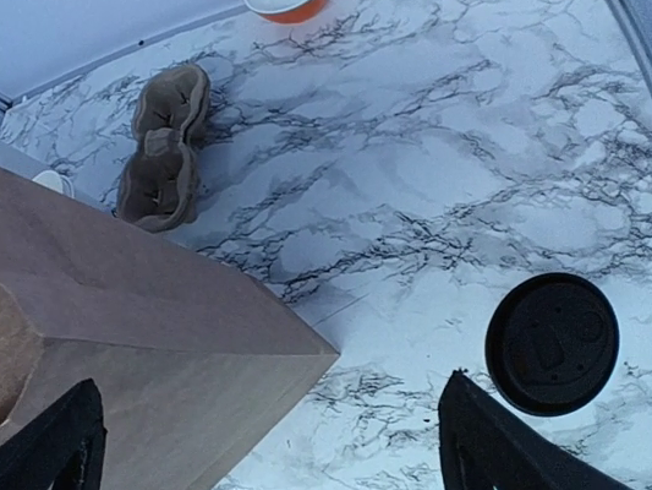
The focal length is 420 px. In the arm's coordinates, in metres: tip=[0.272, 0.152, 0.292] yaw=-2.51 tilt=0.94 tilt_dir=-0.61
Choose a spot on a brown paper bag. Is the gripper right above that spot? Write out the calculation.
Brown paper bag: at (42, 294)
Going straight down, the gripper lands at: (402, 375)
Gap right in the picture ≈ -0.080 m
Gap up in the picture ≈ 0.030 m
Picture right, in the arm's axes = (cos(yaw), sin(yaw)) = (cos(-2.51), sin(-2.51)) = (-0.807, -0.590)
Picture up, in the arm's axes = (-sin(yaw), cos(yaw)) = (0.590, -0.807)
Move = gap right × picture right + gap up × picture up = -0.080 × (-0.807, -0.590) + 0.030 × (0.590, -0.807) = (0.082, 0.023) m
New position = tip + move = (0.272, 0.152) + (0.082, 0.023) = (0.354, 0.175) m
Length of the move = √(0.082² + 0.023²) = 0.085 m
Lined up (within 0.02 m)? 0.085 ≥ 0.02, so no
